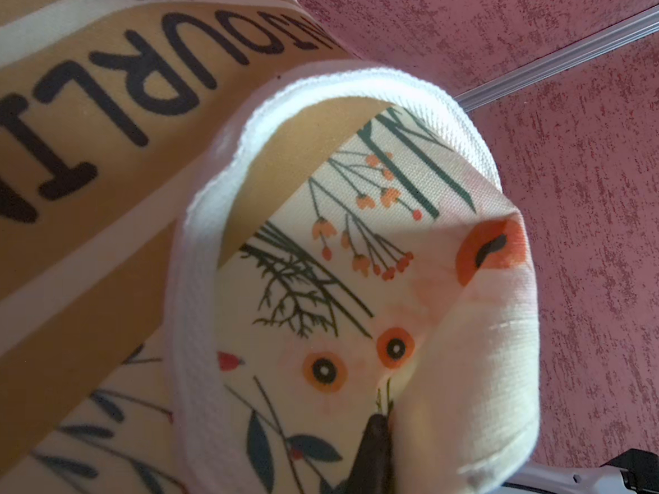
(1) For the point at (591, 31) and the canvas bag at (38, 146), whose distance to the camera is larger?
Solution: the point at (591, 31)
(2) Compare the point at (614, 268) with the point at (23, 85): which one is closer to the camera?
Solution: the point at (23, 85)
(3) Is the point at (105, 12) farther from the camera than the point at (628, 24)?
Solution: no
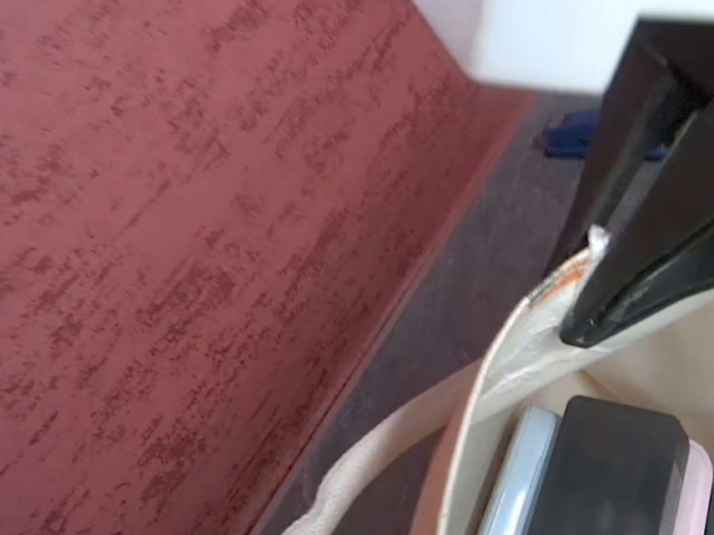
(4) For the point at (669, 473) and the point at (127, 454), whose distance to the camera is larger?
Solution: the point at (127, 454)
(5) Compare the point at (192, 522) with the point at (164, 155): which one is closer to the camera?
Solution: the point at (164, 155)
(6) Is the point at (28, 486) farther from the camera than the point at (549, 59)?
Solution: yes
